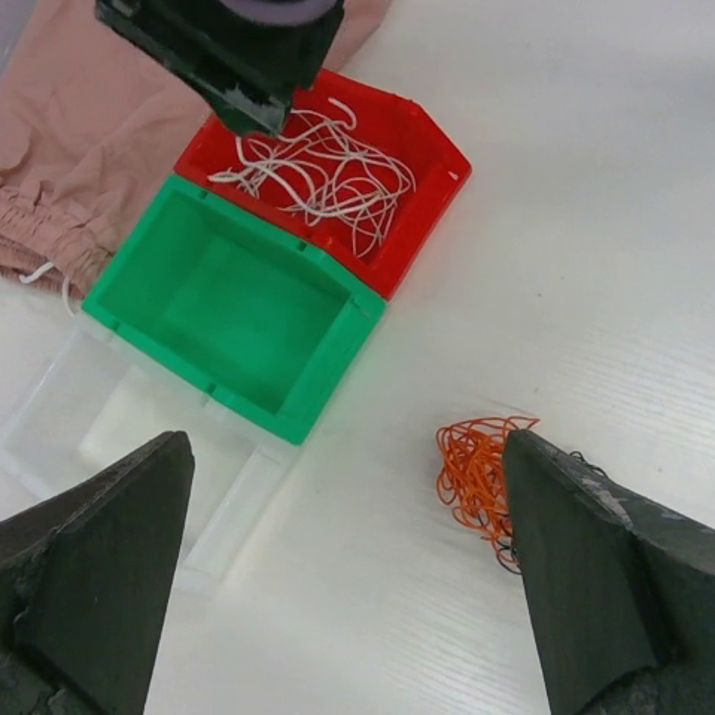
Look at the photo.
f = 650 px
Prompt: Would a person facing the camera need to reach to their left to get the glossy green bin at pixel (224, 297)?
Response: No.

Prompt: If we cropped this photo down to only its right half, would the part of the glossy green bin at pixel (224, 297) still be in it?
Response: No.

